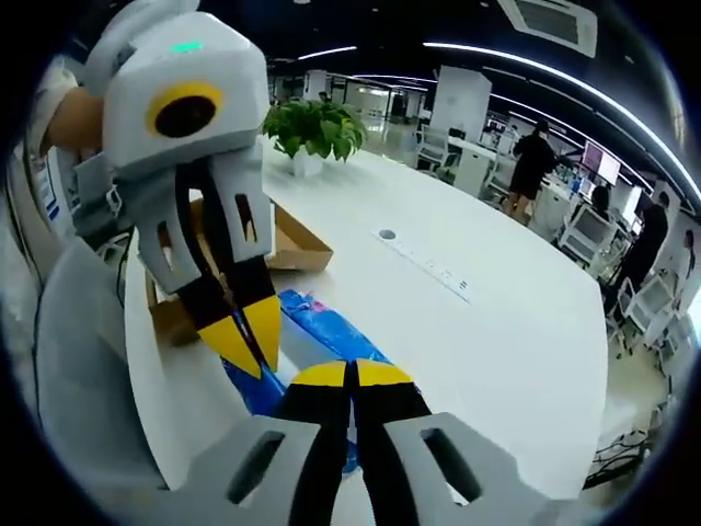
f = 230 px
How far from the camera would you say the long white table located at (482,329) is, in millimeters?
345mm
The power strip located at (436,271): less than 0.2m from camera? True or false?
false
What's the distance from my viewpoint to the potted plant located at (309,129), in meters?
0.65m
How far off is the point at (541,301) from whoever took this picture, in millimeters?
407mm
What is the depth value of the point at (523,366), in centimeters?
28cm
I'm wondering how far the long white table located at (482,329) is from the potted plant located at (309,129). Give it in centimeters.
72cm
